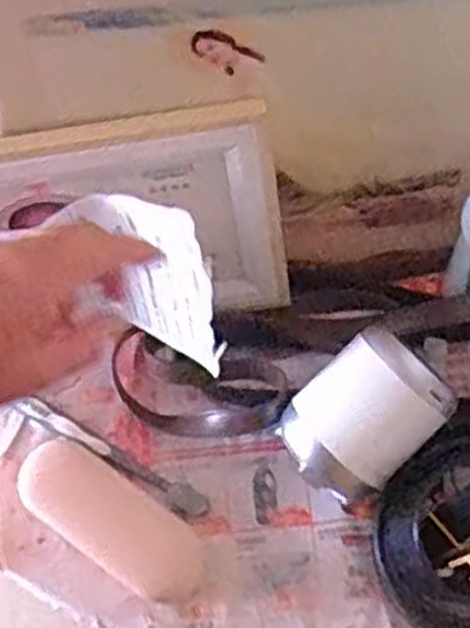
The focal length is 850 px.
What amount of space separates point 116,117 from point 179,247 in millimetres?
82

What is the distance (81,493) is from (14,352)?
19.0 centimetres

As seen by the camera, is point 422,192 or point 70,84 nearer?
point 70,84

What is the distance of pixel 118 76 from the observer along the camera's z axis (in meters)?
0.46

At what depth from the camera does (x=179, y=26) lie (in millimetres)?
437

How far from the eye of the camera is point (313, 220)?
56.5 centimetres

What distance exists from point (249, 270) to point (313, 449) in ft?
0.44

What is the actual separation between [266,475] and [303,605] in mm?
81

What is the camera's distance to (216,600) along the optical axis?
0.54 metres

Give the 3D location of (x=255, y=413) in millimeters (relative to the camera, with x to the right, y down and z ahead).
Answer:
(13, 62, 539)

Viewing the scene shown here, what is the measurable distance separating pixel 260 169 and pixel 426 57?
0.12 meters

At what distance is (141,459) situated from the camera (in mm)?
578

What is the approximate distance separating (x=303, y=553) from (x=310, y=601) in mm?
29

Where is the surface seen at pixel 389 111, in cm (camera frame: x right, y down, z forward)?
(9.2, -12.0, 50.2)

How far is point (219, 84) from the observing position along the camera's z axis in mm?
467

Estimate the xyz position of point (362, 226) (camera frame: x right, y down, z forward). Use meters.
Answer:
(0.086, -0.059, 0.576)

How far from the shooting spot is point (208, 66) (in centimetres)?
45.8

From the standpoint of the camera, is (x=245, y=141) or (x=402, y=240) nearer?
(x=245, y=141)

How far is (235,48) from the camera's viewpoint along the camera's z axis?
0.45m

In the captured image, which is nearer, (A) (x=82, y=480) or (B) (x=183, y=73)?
(B) (x=183, y=73)

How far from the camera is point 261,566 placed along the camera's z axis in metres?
0.54
